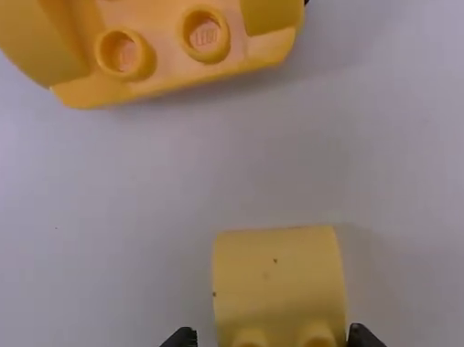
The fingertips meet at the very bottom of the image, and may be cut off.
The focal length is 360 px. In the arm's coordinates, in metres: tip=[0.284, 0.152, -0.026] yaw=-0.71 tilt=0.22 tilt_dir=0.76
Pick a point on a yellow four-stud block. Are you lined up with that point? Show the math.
Yellow four-stud block: at (279, 297)
Going straight down, the gripper lands at: (271, 345)
Gap right in the picture ≈ 0.002 m
Gap up in the picture ≈ 0.018 m
Picture right, in the arm's axes = (cos(yaw), sin(yaw)) = (cos(-0.71), sin(-0.71)) = (0.758, -0.652)
Picture up, in the arm's axes = (-sin(yaw), cos(yaw)) = (0.652, 0.758)
Move = gap right * picture right + gap up * picture up = 0.002 * (0.758, -0.652) + 0.018 * (0.652, 0.758) = (0.013, 0.012) m
Target = tip + move = (0.284, 0.152) + (0.013, 0.012) = (0.297, 0.164) m
Distance to move = sqrt(0.013^2 + 0.012^2) = 0.018 m
Lined up (within 0.02 m)? 0.018 < 0.02, so yes
